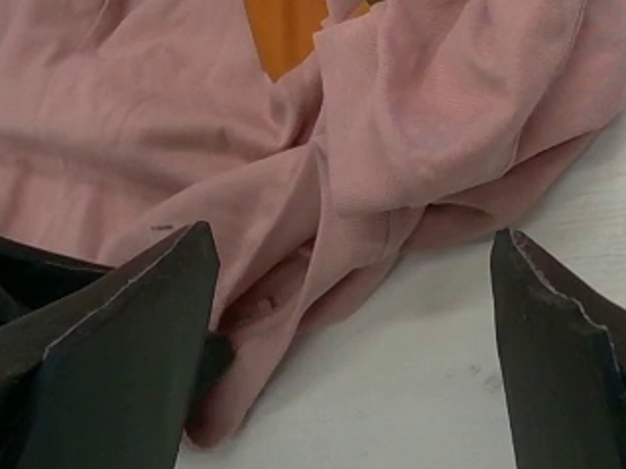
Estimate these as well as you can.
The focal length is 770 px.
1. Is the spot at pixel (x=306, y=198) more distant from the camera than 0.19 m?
yes
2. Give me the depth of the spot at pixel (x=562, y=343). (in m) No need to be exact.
approx. 0.10 m
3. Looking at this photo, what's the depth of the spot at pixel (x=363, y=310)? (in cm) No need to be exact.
approx. 28 cm
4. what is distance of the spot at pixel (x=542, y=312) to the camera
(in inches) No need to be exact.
approx. 4 in
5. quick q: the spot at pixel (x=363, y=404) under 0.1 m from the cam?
no
